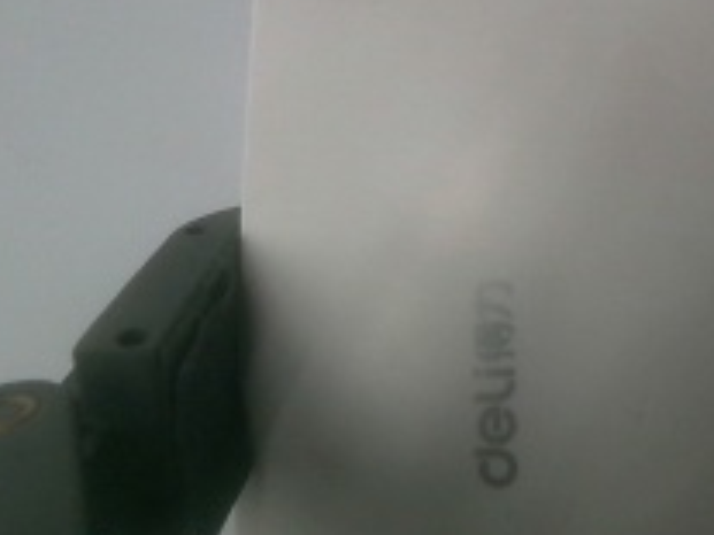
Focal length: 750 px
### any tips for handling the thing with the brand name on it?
hold it by its edges with a steady, gentle grip so the smooth face doesn't get scratched.

### Checking: how far is the point at 439,188 from my camera right now (centimetres)?
8.9

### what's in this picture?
a close-up of a pale, smooth, flat-faced item marked deli, with a dark gripper part at the left against a plain light grey background.

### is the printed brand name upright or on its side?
on its side, reading bottom to top

### I want to know how far the point at 225,319 is from the camera. I need it in centimetres.
8.7

